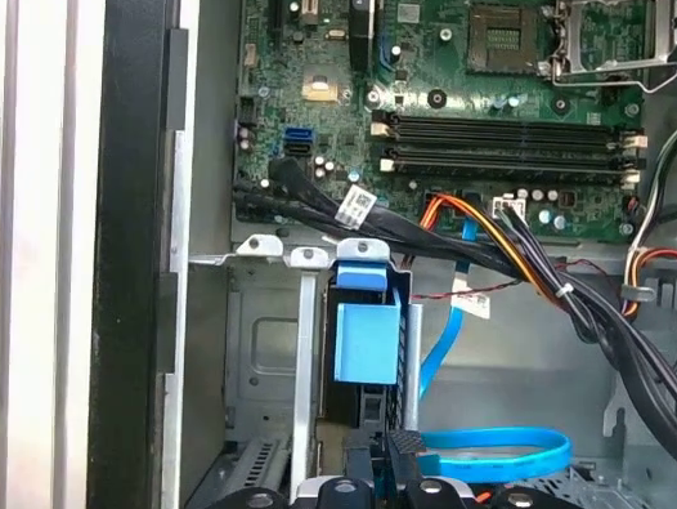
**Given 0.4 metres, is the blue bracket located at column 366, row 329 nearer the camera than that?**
yes

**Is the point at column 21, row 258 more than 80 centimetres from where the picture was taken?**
no

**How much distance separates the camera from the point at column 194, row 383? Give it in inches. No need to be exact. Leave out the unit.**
10

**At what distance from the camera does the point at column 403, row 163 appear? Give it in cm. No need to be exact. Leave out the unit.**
28

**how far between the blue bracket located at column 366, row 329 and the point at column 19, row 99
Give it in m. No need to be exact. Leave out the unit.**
0.30

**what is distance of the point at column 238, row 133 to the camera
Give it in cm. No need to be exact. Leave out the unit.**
30

